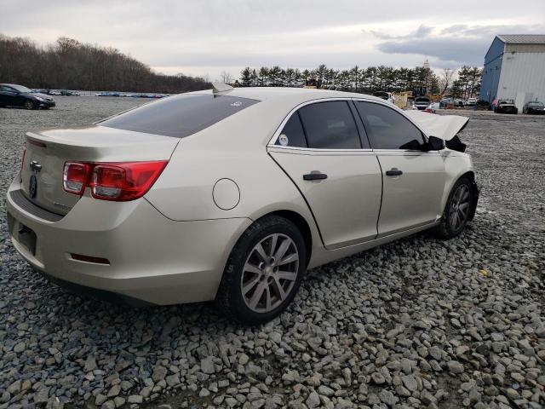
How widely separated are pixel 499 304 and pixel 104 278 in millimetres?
2839

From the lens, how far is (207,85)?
73938 mm

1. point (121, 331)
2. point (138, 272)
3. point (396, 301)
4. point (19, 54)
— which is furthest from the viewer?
point (19, 54)

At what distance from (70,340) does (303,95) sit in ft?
7.54

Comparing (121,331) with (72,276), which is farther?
(121,331)

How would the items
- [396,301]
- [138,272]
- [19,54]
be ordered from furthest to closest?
[19,54], [396,301], [138,272]

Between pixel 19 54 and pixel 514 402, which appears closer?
pixel 514 402

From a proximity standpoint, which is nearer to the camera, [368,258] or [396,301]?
[396,301]

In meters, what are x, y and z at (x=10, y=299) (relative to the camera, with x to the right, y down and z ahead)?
(-1.90, 0.69, 3.18)

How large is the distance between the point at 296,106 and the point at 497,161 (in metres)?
9.79

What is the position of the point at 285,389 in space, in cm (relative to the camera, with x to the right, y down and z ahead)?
(7, 101, 240)

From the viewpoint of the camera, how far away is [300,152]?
9.81ft

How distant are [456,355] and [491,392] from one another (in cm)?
34

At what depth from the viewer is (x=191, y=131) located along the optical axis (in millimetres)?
2703

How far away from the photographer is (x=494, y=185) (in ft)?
26.5

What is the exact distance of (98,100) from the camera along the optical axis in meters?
38.7

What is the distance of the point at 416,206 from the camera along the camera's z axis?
400 cm

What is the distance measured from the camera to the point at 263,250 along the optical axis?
2.76m

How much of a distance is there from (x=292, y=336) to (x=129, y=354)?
1.01 meters

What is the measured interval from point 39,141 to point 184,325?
1463 mm

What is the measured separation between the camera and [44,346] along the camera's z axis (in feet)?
8.69

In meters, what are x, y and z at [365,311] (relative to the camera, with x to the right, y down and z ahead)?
(0.68, 0.78, 3.22)

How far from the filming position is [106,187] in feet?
7.46
